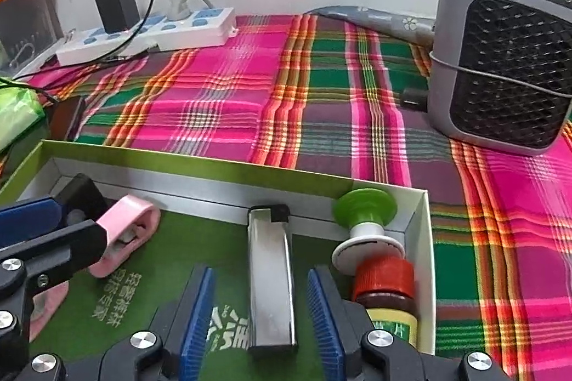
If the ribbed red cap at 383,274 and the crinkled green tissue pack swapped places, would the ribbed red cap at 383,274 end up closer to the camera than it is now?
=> no
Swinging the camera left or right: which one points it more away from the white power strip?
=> right
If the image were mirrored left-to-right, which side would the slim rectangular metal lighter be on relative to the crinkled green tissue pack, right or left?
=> left
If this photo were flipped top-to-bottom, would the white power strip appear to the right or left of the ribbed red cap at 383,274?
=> left
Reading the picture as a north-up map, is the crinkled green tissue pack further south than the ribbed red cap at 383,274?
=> no
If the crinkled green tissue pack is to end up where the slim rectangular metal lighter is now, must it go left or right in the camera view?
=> right
